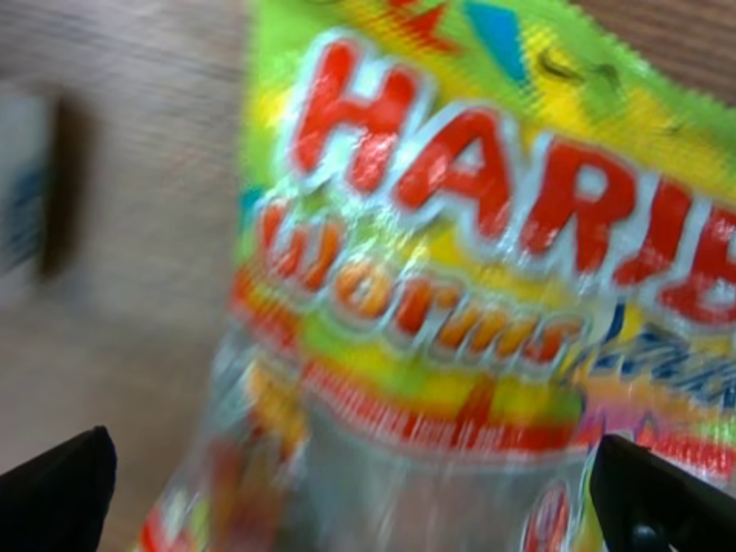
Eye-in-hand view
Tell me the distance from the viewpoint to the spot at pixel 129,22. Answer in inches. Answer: Around 4.5 inches.
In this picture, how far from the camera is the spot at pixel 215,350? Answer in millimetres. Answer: Depth: 135 millimetres.
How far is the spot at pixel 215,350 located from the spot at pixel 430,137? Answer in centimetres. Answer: It comes to 8.4 centimetres.
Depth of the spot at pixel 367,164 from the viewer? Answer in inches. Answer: It's about 3.4 inches away.
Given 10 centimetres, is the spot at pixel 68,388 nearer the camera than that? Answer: No.
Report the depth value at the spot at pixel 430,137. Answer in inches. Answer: Looks like 3.4 inches.
